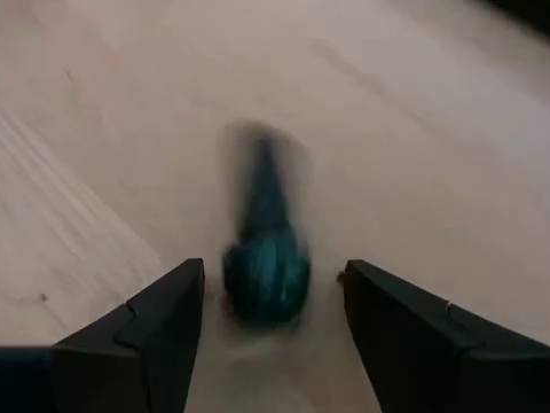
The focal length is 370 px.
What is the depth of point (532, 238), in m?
0.114
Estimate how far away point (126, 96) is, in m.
0.137
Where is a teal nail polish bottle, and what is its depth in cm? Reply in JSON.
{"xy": [266, 275], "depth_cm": 10.6}
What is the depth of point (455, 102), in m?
0.132
